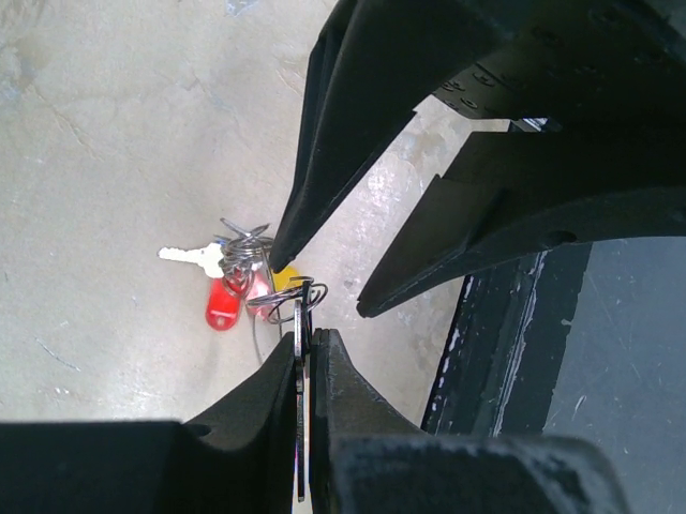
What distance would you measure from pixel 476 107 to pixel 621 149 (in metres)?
0.060

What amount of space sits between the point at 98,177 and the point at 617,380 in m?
0.471

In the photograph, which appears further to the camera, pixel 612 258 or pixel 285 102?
pixel 612 258

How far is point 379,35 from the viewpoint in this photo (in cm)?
8.0

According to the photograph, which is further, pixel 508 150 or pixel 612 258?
pixel 612 258

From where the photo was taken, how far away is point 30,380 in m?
0.287

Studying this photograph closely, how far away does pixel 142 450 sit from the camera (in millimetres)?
32

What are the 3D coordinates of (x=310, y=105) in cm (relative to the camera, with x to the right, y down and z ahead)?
(-1.1, -5.0, 15.2)

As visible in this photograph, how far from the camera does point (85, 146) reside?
30.2 centimetres

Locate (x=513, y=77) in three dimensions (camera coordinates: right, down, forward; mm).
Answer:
(41, -43, 111)

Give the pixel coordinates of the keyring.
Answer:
(300, 346)

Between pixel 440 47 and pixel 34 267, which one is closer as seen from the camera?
pixel 440 47

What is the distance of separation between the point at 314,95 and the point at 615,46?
94 millimetres

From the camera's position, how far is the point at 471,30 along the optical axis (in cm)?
7.0

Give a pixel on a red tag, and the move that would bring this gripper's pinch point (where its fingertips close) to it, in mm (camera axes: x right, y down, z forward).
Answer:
(222, 305), offset (-76, 9, 176)

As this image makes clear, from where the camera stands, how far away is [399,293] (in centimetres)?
15.1

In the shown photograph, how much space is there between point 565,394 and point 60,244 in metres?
0.421

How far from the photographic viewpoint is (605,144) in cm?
10.1

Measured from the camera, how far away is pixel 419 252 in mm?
147
